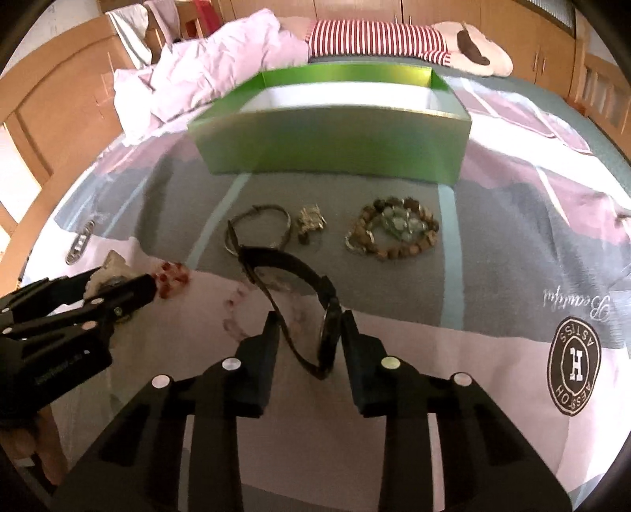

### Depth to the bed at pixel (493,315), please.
12.7 cm

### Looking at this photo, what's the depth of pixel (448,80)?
39.5 cm

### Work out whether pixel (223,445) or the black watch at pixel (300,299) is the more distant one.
the black watch at pixel (300,299)

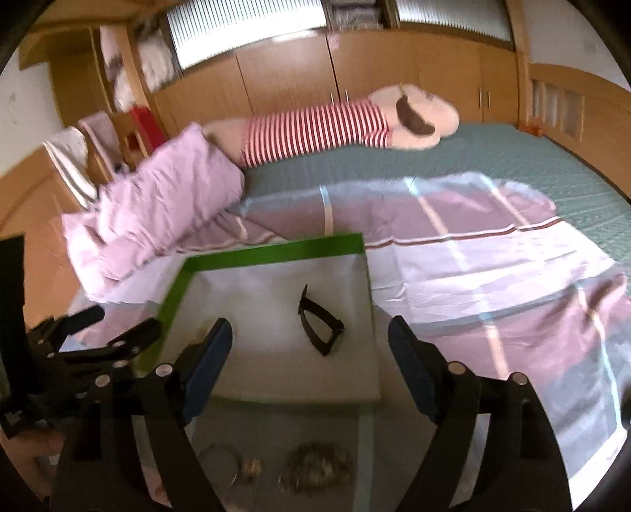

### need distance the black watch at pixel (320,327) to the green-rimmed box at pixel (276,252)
11.7 cm

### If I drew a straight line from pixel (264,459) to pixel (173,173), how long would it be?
62.5 cm

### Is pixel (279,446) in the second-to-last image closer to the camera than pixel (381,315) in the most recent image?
yes

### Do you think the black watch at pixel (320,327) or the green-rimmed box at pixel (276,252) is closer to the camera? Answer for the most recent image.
the black watch

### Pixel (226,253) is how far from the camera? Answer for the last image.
33.5 cm

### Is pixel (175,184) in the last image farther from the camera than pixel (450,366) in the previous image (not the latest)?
yes

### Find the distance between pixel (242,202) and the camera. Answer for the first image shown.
22.2 cm

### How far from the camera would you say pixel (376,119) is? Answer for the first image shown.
16.4 cm

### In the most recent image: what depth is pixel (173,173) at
52.4 cm

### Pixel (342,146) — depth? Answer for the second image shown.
78.6 cm

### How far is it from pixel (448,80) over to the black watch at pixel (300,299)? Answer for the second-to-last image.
60.7 cm

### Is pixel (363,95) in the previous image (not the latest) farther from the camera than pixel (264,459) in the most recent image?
yes

